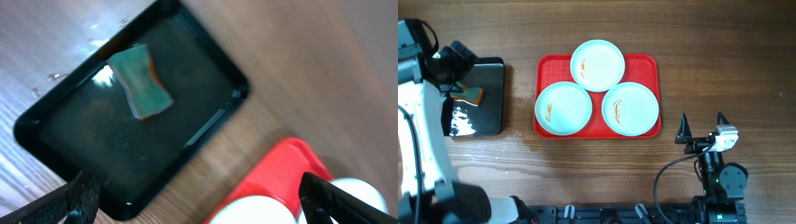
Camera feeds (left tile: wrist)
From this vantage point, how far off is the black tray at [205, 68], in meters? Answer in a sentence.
In this image, the depth of the black tray at [205, 68] is roughly 0.323 m.
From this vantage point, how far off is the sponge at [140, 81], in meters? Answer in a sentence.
In this image, the depth of the sponge at [140, 81] is roughly 0.271 m.
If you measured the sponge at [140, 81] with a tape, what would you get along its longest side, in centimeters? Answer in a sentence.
Taking its longest dimension, the sponge at [140, 81] measures about 9.2 cm.
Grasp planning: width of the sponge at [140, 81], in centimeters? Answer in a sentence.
The real width of the sponge at [140, 81] is roughly 4.7 cm.
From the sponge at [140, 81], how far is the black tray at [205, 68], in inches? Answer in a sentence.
The vector from the sponge at [140, 81] to the black tray at [205, 68] has a length of 4.2 in.
